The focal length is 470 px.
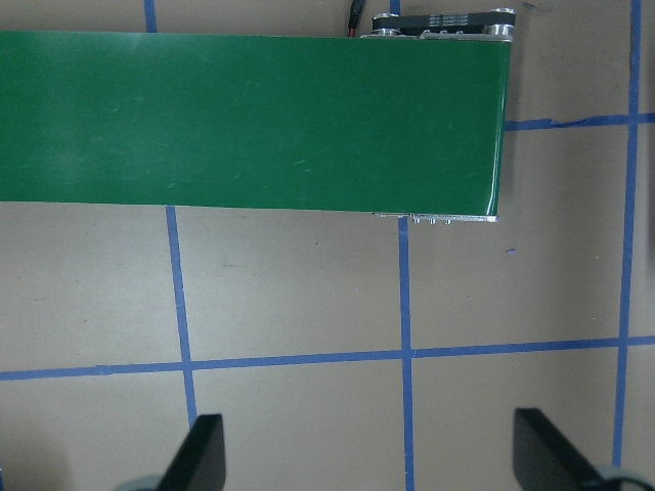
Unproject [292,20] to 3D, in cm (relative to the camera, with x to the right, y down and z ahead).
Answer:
(-4.1, -22.1, 47.0)

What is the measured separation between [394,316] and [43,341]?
0.39 m

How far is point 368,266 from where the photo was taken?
1.685 ft

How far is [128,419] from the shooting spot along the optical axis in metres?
0.54

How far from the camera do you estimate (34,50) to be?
41.1 centimetres

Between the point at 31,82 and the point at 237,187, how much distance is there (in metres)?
0.20

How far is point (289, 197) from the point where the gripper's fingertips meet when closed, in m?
0.29

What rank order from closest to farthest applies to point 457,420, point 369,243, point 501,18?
point 501,18 < point 369,243 < point 457,420

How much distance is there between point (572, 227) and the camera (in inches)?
19.97

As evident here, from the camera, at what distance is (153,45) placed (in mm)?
411

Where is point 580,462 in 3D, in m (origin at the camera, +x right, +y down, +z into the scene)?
(0.059, 0.053, 0.112)

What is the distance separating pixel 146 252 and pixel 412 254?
287mm

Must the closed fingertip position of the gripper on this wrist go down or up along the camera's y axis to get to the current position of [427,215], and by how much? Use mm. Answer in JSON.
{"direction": "up", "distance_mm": 85}

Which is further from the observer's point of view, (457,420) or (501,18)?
(457,420)

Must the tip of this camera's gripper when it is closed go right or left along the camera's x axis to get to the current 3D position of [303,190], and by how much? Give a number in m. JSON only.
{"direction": "left", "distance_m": 0.038}

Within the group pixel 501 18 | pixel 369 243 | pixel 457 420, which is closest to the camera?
pixel 501 18

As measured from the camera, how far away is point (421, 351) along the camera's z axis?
530mm

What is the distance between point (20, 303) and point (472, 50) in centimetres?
53.2

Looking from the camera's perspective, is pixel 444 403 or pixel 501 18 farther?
pixel 444 403

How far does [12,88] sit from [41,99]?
0.088 feet

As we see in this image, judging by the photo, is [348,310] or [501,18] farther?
[348,310]

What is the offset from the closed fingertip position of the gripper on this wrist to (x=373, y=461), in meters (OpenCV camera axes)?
(0.035, 0.197, 0.394)

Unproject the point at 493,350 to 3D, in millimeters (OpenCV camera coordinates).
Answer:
(179, 121, 530)

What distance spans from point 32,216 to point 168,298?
16.7cm

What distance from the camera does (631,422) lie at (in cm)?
54.6

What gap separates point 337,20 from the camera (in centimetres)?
47.0

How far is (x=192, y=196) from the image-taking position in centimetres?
43.0
